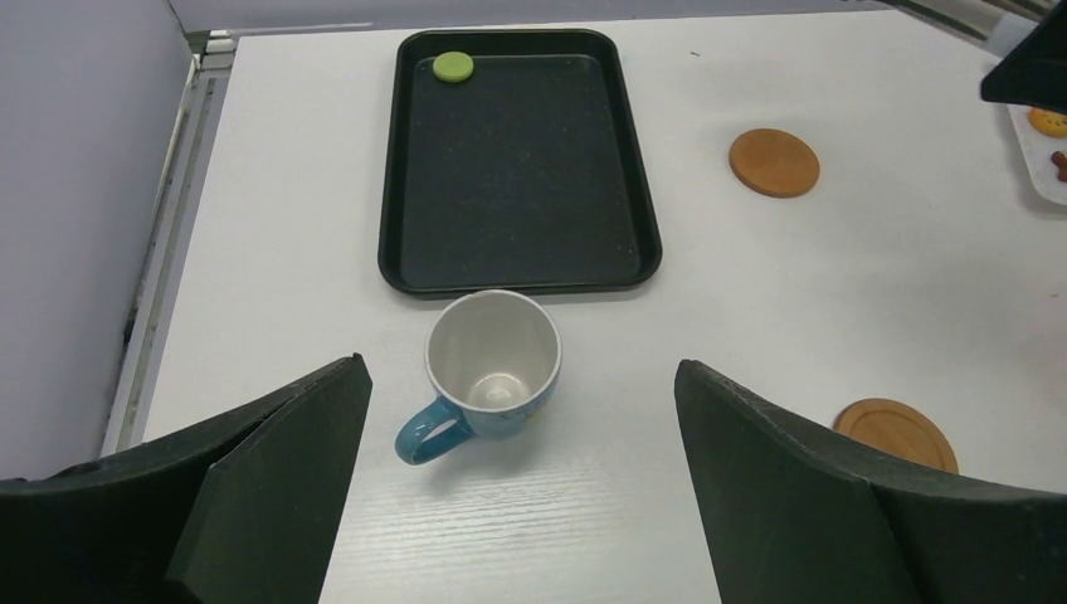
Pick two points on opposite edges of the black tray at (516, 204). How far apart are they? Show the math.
Physical span ≈ 24.2 cm
Edge pixels: (387, 165), (641, 159)
Span in pixels = sqrt((641 - 387)^2 + (165 - 159)^2) = 254 px
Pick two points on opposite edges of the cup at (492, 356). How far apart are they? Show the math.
Physical span ≈ 10.2 cm
Edge pixels: (466, 440), (513, 293)
Span in pixels = sqrt((513 - 466)^2 + (440 - 293)^2) = 154 px
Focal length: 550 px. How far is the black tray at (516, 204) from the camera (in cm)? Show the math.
Distance from the camera = focal length * physical span / span in pixels = 550 * 24.2 / 254 = 52.4 cm
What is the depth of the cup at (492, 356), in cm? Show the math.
Distance from the camera = focal length * physical span / span in pixels = 550 * 10.2 / 154 = 36.4 cm
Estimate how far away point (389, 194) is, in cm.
49.6
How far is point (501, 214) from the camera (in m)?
0.507
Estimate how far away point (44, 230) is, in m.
0.409
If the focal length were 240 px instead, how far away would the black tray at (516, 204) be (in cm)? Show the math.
Distance from the camera = focal length * physical span / span in pixels = 240 * 24.2 / 254 = 22.9 cm
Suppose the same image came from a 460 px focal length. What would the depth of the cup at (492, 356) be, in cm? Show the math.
Distance from the camera = focal length * physical span / span in pixels = 460 * 10.2 / 154 = 30.5 cm
